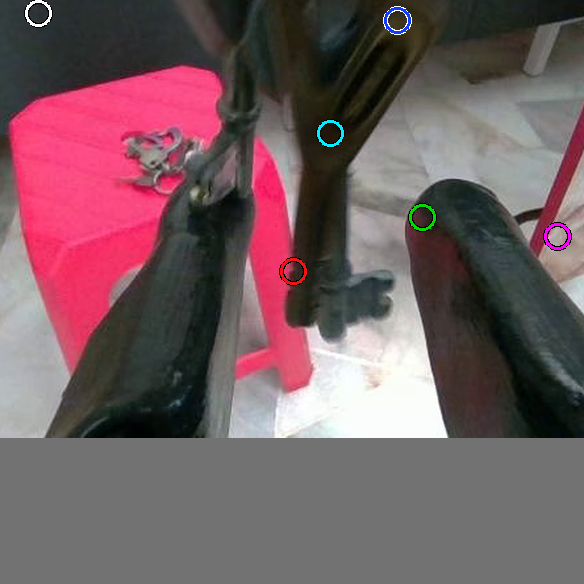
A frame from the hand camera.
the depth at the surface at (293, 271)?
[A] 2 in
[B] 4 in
[B] 4 in
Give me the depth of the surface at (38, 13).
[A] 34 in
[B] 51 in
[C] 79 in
[A] 34 in
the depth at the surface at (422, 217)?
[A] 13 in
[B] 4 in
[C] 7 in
[B] 4 in
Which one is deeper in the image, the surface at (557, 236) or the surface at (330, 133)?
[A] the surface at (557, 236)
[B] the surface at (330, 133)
[A] the surface at (557, 236)
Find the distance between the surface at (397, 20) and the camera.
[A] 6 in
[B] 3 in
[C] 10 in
[B] 3 in
